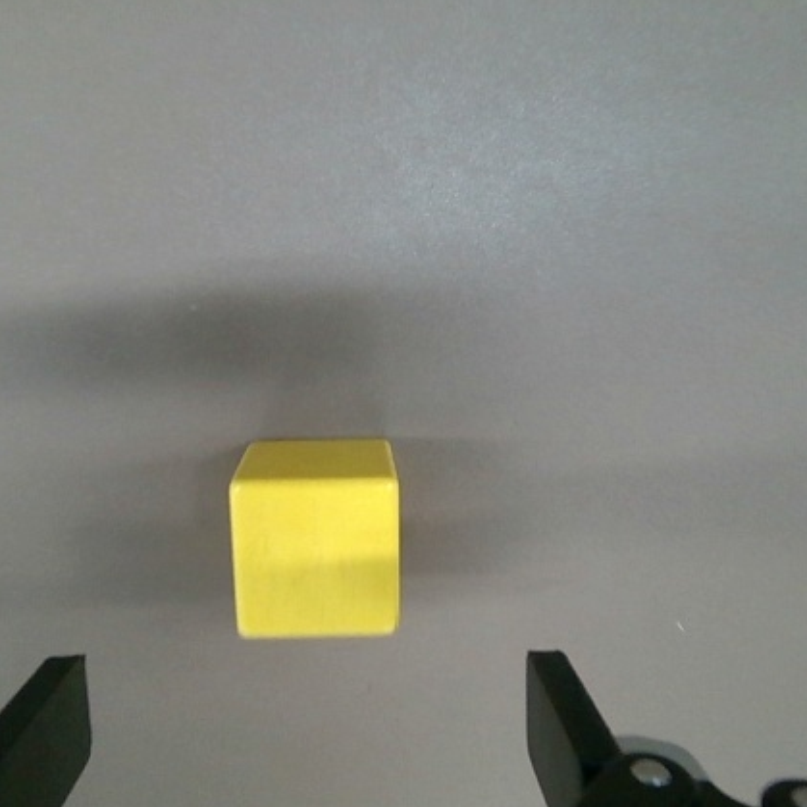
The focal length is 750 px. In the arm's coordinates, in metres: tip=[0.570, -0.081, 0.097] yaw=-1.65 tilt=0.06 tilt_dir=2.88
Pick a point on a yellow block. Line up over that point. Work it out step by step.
Yellow block: at (311, 503)
Where the gripper would land: (320, 569)
Offset right in the picture ≈ -0.003 m
Offset up in the picture ≈ 0.020 m
Picture right, in the arm's axes = (cos(yaw), sin(yaw)) = (cos(-1.65), sin(-1.65)) = (-0.079, -0.997)
Picture up, in the arm's axes = (-sin(yaw), cos(yaw)) = (0.997, -0.079)
Move = offset right × picture right + offset up × picture up = -0.003 × (-0.079, -0.997) + 0.020 × (0.997, -0.079) = (0.020, 0.001) m
New position = tip + move = (0.570, -0.081) + (0.020, 0.001) = (0.590, -0.080) m
Distance to move = √(0.020² + 0.001²) = 0.02002 m
Lined up to begin with (within 0.02 m)? 0.02002 ≥ 0.02, so no
